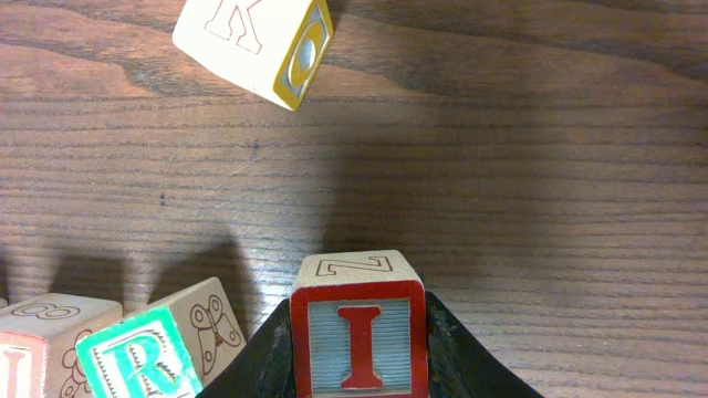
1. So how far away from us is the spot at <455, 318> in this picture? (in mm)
Around 78mm.
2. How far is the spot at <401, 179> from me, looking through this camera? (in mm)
I'd estimate 118mm.
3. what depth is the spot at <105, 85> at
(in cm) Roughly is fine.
13cm, roughly.
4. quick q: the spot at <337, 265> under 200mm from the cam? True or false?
true
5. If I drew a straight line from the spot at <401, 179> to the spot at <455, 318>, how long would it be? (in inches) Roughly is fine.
Approximately 2in.
